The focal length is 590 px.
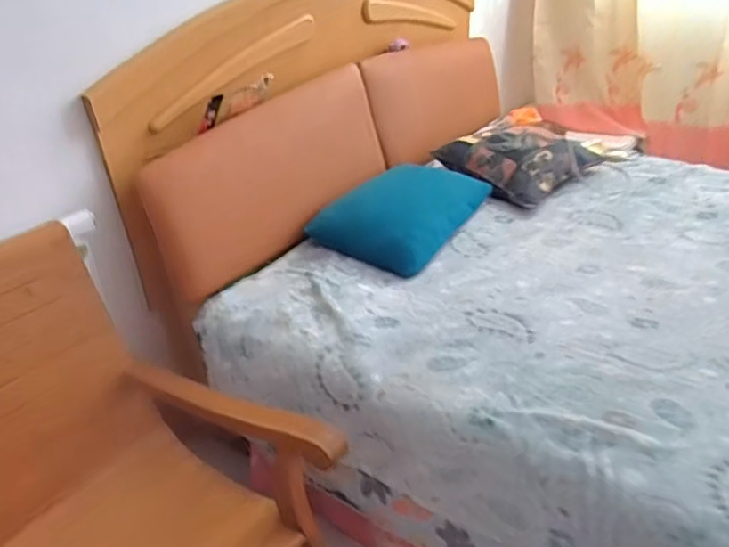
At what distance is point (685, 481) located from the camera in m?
0.874

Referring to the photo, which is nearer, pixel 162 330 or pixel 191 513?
pixel 191 513

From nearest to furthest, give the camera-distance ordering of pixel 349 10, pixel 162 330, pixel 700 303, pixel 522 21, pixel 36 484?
pixel 36 484
pixel 700 303
pixel 162 330
pixel 349 10
pixel 522 21

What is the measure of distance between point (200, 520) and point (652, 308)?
0.973 metres

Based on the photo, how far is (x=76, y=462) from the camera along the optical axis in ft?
3.467

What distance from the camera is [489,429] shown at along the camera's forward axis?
0.983 meters

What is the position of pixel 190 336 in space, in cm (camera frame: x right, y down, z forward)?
(-41.2, 14.9, 140.3)

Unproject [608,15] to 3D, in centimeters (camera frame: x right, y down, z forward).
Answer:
(88.4, -93.3, 214.6)

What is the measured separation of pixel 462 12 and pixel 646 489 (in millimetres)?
1621

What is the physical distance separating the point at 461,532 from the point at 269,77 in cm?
105.3

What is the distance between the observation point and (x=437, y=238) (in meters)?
1.437

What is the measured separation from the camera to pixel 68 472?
1047mm

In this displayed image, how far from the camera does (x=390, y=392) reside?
1.072 meters

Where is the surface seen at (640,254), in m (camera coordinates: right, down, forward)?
(0.649, -0.045, 1.391)

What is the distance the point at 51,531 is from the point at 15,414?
0.206 metres

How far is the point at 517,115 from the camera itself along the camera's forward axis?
221.2cm

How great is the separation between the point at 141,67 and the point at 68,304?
504 mm

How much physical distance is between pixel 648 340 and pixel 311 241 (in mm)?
792

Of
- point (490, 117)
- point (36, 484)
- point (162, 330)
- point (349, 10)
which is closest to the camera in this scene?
point (36, 484)

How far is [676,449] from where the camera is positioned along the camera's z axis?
36.14 inches

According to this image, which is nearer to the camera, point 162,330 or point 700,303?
point 700,303

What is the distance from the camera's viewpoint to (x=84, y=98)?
3.737 feet

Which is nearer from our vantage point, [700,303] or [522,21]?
[700,303]
